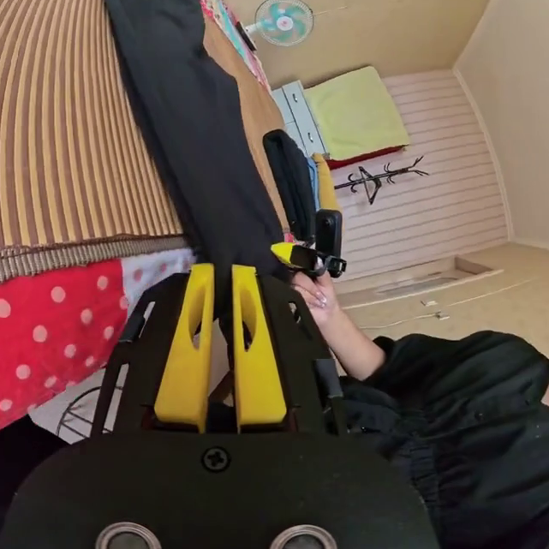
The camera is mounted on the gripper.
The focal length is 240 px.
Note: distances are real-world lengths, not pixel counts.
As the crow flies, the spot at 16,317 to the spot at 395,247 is 336.1cm.
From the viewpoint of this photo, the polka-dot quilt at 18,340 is 7.2cm away.
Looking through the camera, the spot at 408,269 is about 302.4cm away.
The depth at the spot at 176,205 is 20.4cm.
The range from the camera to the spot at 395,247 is 295.9cm.
